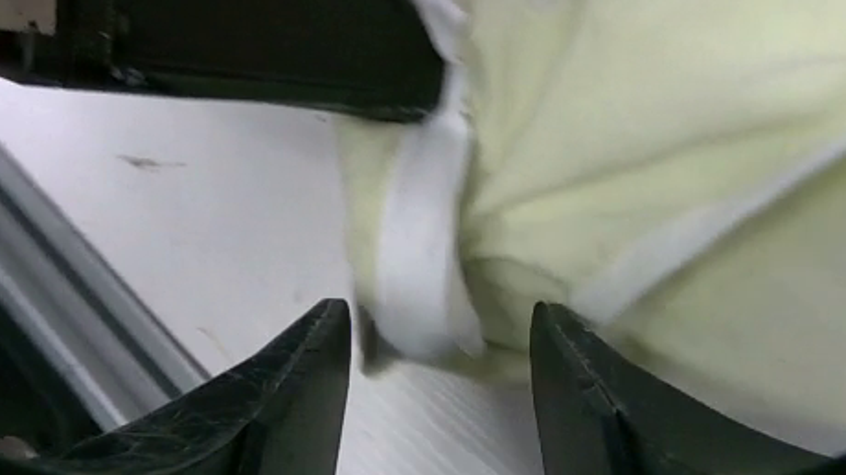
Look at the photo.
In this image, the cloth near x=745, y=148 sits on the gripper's right.
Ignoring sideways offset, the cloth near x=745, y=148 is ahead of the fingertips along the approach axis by 0.016 metres.
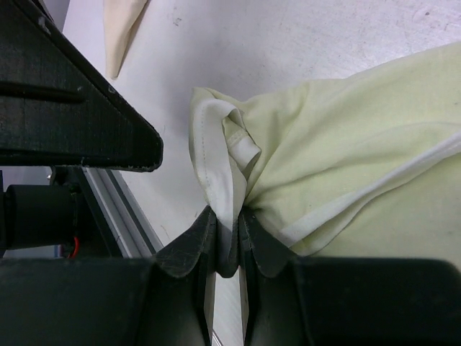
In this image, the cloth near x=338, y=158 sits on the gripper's right.
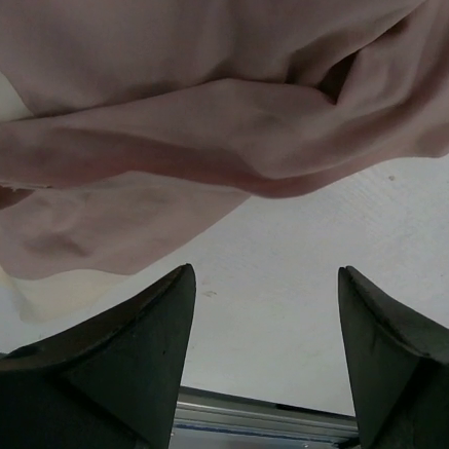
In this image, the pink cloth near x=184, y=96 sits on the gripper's left.
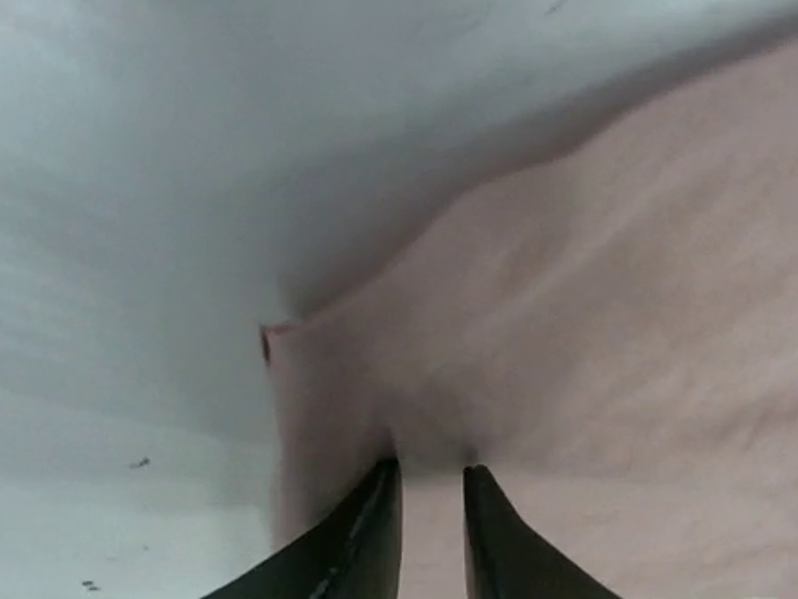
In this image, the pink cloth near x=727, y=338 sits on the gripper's right.
